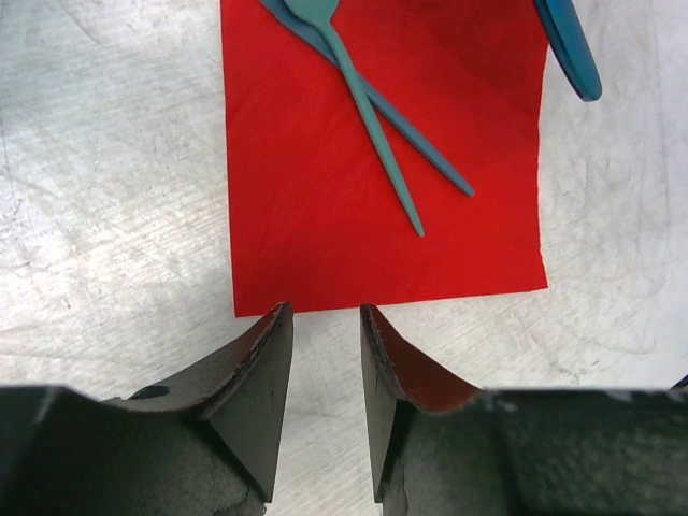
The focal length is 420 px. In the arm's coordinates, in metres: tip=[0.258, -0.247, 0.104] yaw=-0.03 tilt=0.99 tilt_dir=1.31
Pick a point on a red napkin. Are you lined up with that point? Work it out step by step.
Red napkin: pixel (324, 235)
Where the gripper would land if lowered vertically: (281, 303)
Offset right in the image: about 0.023 m
Offset up in the image: about 0.039 m
Image right, in the arm's axes = (cos(yaw), sin(yaw)) = (cos(-0.03), sin(-0.03)) = (1.000, -0.030)
Image up, in the arm's axes = (-sin(yaw), cos(yaw)) = (0.030, 1.000)
Move = offset right * image right + offset up * image up = 0.023 * (1.000, -0.030) + 0.039 * (0.030, 1.000) = (0.024, 0.038) m
Goal = tip + move = (0.258, -0.247) + (0.024, 0.038) = (0.282, -0.209) m
Length of the move = sqrt(0.024^2 + 0.038^2) = 0.045 m
Lined up (within 0.02 m)? 0.045 >= 0.02, so no
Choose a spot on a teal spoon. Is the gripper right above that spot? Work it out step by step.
Teal spoon: pixel (320, 18)
Where the gripper would land if lowered vertically: (281, 303)
Offset right in the image: about 0.016 m
Offset up in the image: about 0.160 m
Image right, in the arm's axes = (cos(yaw), sin(yaw)) = (cos(-0.03), sin(-0.03)) = (1.000, -0.030)
Image up, in the arm's axes = (-sin(yaw), cos(yaw)) = (0.030, 1.000)
Move = offset right * image right + offset up * image up = 0.016 * (1.000, -0.030) + 0.160 * (0.030, 1.000) = (0.021, 0.160) m
Goal = tip + move = (0.258, -0.247) + (0.021, 0.160) = (0.279, -0.087) m
Length of the move = sqrt(0.021^2 + 0.160^2) = 0.161 m
Lined up (within 0.02 m)? 0.161 >= 0.02, so no
